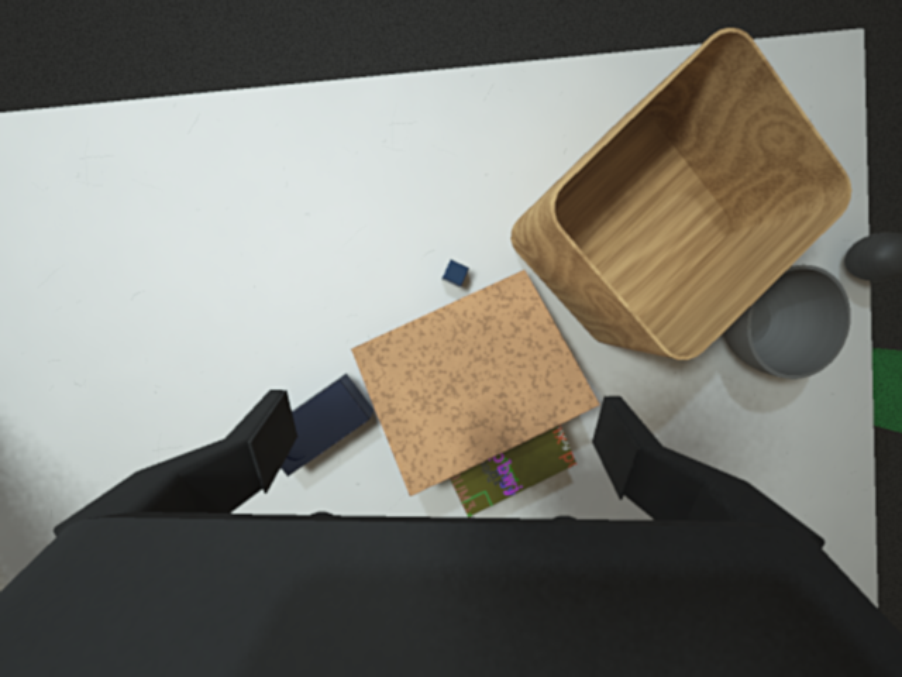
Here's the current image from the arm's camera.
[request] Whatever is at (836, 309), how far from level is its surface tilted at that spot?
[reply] 86°.
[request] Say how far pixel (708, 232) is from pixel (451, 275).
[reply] 9 inches.
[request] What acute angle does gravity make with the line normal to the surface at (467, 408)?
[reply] 20°.
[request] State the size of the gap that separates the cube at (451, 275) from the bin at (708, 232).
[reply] 2 inches.
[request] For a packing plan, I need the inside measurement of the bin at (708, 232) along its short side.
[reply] 5 inches.
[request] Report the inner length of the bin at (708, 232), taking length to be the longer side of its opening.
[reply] 6 inches.
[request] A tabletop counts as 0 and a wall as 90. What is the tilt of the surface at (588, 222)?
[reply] 0°.
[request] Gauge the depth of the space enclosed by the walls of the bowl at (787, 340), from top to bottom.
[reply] 2 inches.
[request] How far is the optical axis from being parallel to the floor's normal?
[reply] 8°.
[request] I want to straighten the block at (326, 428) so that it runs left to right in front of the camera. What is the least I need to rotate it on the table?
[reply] 35°.
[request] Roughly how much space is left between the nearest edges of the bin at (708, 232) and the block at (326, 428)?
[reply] 7 inches.
